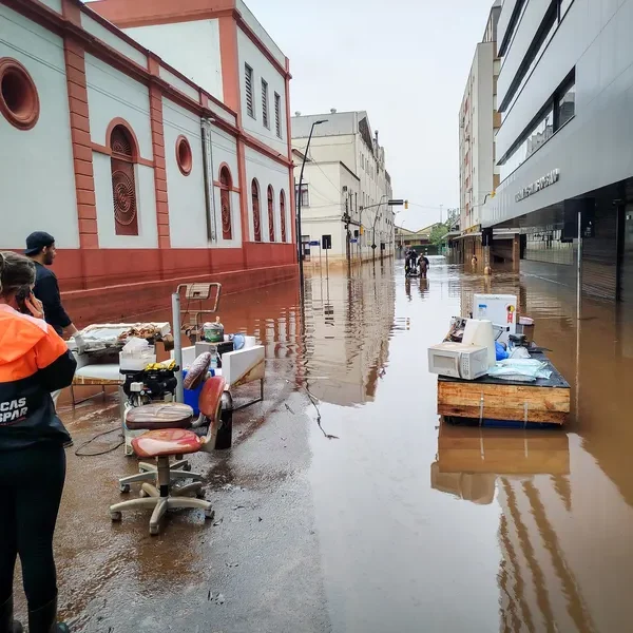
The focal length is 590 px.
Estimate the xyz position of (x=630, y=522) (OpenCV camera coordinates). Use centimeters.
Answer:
(201, 132, 380)

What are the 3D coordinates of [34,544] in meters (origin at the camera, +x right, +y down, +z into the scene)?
(-1.24, 1.01, 2.61)

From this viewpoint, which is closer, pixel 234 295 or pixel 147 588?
pixel 147 588

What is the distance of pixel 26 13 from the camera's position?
11.5 m

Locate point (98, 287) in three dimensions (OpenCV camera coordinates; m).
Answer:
(-4.96, -0.66, 13.50)

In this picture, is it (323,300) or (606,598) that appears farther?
(323,300)

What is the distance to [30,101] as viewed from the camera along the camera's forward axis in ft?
38.1

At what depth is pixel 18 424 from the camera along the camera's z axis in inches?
98.6

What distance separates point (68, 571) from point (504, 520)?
8.96 ft

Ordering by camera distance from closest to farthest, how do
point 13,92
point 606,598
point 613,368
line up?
point 606,598 → point 613,368 → point 13,92

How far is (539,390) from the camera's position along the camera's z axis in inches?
219

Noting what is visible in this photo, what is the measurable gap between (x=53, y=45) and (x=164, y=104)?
17.6 ft

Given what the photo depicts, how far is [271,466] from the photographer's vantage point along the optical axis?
5035mm

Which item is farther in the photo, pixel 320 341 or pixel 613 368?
pixel 320 341

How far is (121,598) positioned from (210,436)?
1229 mm

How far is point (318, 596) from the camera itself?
3.12 metres

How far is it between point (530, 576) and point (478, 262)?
54.3m

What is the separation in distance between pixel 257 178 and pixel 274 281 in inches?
185

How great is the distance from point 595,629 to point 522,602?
35 centimetres

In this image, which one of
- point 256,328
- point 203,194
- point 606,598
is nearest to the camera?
point 606,598

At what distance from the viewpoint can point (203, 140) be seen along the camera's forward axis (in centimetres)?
2034

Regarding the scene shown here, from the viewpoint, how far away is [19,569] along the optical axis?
3.50 m

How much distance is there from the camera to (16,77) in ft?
37.2
